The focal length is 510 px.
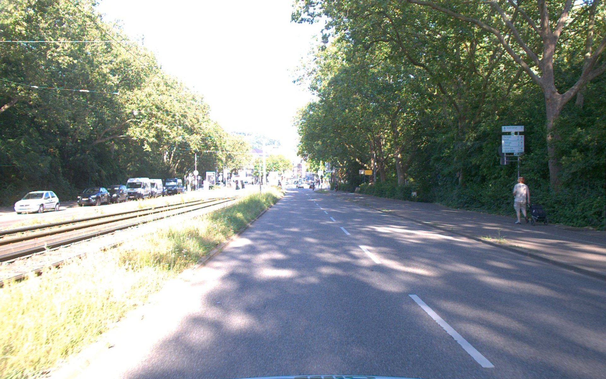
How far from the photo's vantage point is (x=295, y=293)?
7242 mm

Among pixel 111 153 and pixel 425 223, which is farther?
pixel 111 153

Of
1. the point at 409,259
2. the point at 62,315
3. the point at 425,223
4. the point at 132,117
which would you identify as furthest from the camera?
the point at 132,117

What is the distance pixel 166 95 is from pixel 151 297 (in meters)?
63.8

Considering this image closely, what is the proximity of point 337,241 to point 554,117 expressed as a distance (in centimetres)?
998

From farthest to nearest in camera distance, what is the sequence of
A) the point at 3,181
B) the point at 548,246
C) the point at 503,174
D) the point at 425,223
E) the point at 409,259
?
the point at 3,181 > the point at 503,174 > the point at 425,223 > the point at 548,246 > the point at 409,259

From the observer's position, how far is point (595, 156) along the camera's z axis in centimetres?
1673

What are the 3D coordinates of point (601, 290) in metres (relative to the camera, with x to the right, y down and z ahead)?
(4.42, 1.50, 7.68)

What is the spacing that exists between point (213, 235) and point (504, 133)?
15977mm

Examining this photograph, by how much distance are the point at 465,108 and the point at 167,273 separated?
2662 cm

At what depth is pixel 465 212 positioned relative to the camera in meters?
24.5

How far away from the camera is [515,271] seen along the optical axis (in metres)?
9.34

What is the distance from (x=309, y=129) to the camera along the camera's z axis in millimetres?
59869

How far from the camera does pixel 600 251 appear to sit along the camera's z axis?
10867 millimetres

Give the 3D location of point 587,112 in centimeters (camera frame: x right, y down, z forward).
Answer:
(1098, -276, 2002)

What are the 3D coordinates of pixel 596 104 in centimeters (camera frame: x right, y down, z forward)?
(1104, -300, 1949)

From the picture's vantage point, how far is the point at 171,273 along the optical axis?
7.93 m

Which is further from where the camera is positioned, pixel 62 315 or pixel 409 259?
pixel 409 259

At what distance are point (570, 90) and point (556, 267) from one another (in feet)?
41.6

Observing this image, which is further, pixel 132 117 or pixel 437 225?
pixel 132 117

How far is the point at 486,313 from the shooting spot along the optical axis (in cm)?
614

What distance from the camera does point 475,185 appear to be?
27109mm

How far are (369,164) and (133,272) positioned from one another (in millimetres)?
66205
